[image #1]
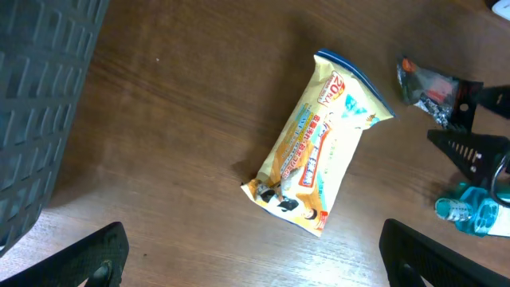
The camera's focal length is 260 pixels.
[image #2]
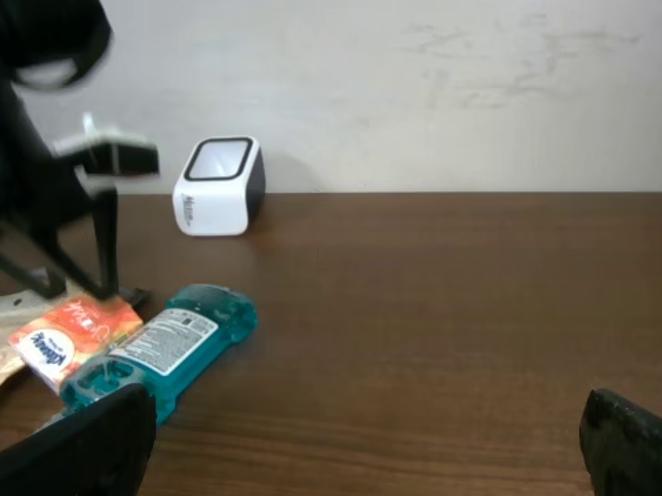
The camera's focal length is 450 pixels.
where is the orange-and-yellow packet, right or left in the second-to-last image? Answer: Right
